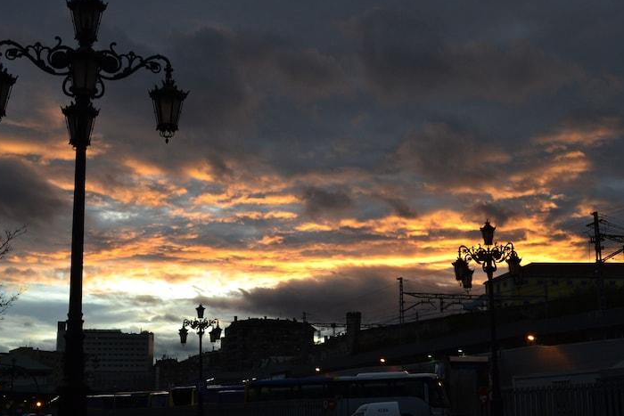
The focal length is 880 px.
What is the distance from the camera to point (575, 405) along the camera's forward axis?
33294 millimetres

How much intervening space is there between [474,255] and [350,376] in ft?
95.2

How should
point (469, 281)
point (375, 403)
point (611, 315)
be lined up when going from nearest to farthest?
point (469, 281) < point (375, 403) < point (611, 315)

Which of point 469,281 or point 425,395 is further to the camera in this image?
point 425,395

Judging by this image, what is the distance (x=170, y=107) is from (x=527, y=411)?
89.5 ft

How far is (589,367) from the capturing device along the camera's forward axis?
161ft

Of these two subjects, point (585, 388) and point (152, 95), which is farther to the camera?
point (585, 388)

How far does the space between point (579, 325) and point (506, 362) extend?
694 inches

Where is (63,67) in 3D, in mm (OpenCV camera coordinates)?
(-3362, -1912, 12108)

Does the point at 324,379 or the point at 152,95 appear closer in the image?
the point at 152,95

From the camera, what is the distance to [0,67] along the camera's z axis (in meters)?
12.1

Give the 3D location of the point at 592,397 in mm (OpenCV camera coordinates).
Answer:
(10596, 7184, 32611)

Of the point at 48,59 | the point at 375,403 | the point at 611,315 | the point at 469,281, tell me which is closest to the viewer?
the point at 48,59

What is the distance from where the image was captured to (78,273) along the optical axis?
10995 mm

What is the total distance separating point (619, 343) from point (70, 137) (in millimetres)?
42669

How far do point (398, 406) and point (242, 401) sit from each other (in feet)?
63.1

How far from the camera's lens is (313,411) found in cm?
5078

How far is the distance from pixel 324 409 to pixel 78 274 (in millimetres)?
40360

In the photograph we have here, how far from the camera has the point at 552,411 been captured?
34.3 meters

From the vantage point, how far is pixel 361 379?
186 ft

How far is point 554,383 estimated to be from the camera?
34.5 metres

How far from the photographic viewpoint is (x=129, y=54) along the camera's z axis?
12.4m

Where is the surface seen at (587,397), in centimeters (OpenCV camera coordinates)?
(1047, 724, 3287)
